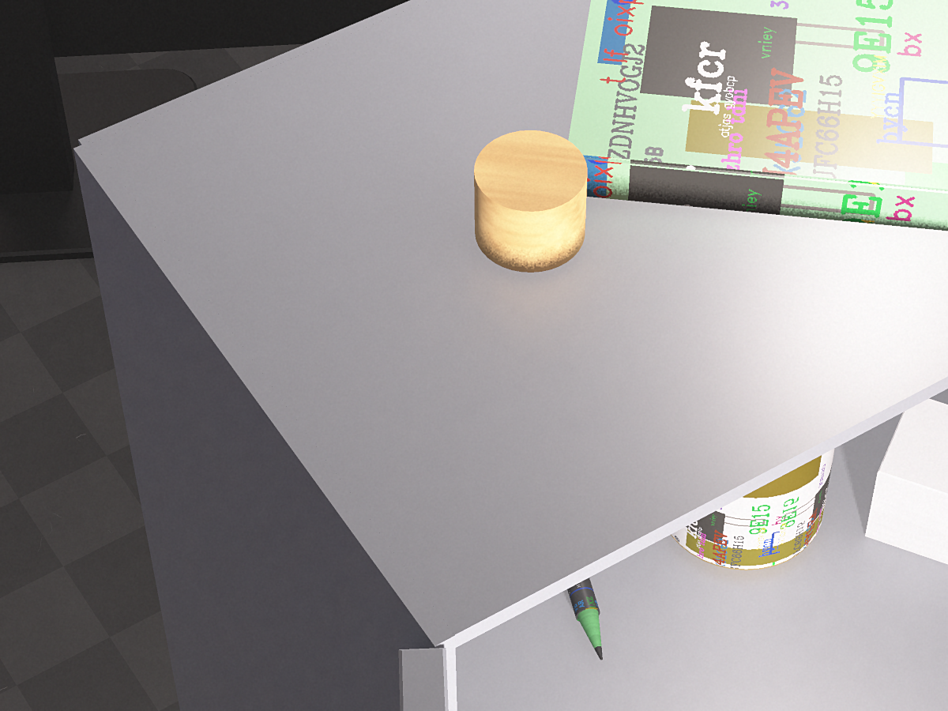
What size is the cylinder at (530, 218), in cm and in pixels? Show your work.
Real size ~ 4.7 cm
Edge pixels: (530, 130), (530, 272)
Apparent size = 272 - 130 = 142 px
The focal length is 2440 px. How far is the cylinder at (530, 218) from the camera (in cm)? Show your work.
Depth = focal length * real size / apparent size = 2440 * 4.7 / 142 = 80.8 cm
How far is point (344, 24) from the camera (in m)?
1.562
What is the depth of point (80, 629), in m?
1.410
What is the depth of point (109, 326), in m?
0.920
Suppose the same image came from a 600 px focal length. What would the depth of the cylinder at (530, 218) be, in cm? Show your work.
Depth = focal length * real size / apparent size = 600 * 4.7 / 142 = 19.9 cm
